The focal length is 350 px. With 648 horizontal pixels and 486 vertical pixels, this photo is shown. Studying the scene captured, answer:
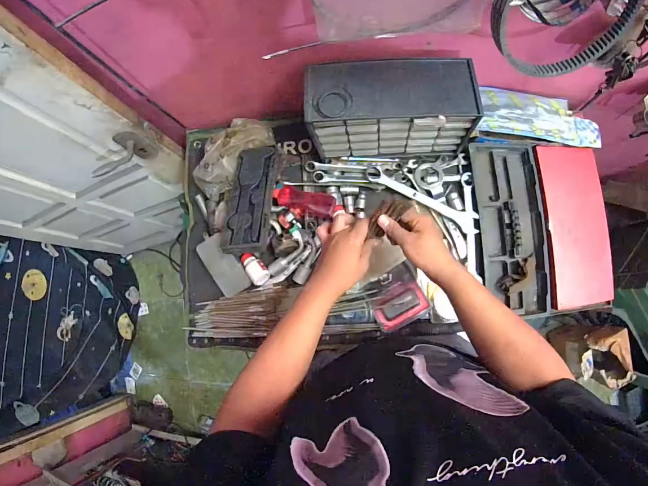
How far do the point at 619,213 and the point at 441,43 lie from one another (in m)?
1.245

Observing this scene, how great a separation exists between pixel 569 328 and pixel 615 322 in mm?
316

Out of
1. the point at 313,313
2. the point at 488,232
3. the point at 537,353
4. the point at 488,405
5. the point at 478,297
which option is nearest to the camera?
the point at 488,405

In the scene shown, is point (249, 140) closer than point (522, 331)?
No

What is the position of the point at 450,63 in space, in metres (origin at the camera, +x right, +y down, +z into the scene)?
(0.210, -0.309, 0.510)

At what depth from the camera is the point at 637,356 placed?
900 millimetres

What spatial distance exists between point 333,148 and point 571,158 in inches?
21.37

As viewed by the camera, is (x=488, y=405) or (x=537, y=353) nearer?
(x=488, y=405)

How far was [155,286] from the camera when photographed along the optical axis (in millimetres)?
1549

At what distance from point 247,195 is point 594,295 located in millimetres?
797

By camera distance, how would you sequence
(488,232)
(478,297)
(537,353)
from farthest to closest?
(488,232) > (478,297) > (537,353)

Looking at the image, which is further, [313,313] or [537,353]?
[313,313]

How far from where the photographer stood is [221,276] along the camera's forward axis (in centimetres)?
71.7

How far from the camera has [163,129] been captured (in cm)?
73.2

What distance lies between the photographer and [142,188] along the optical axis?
0.971m

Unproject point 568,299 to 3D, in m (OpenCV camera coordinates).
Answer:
(0.539, 0.124, 0.624)

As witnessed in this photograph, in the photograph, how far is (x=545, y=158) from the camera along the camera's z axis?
650mm

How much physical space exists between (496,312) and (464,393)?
0.140m

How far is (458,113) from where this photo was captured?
51.9 centimetres

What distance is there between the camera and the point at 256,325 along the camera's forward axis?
27.73 inches

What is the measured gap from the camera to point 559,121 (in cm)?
61.4

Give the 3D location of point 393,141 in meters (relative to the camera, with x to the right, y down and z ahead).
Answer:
(0.133, -0.198, 0.646)

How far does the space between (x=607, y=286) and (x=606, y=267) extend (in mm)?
47
